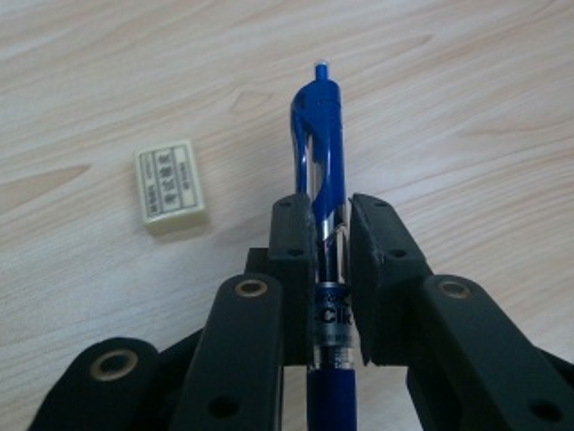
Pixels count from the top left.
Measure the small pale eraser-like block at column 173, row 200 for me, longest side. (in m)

0.033 m

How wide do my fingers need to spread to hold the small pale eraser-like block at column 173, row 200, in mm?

20 mm

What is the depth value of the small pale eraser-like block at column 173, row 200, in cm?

13.9 cm

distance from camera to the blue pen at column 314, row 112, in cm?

12.5 cm

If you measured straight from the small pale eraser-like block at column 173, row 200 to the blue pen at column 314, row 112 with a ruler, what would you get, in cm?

5.9 cm

